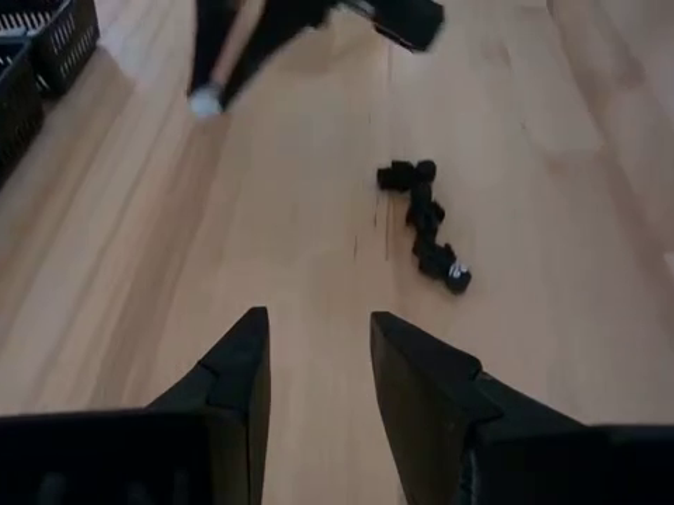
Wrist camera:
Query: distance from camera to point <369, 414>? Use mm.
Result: 191 millimetres.
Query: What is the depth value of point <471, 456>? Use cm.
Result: 6.4 centimetres.
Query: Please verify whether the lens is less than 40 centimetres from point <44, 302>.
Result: Yes.
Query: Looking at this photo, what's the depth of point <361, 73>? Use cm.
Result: 34.3 centimetres.
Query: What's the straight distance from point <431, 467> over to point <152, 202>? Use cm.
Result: 23.6 centimetres.
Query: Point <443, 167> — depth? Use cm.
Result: 28.1 centimetres.
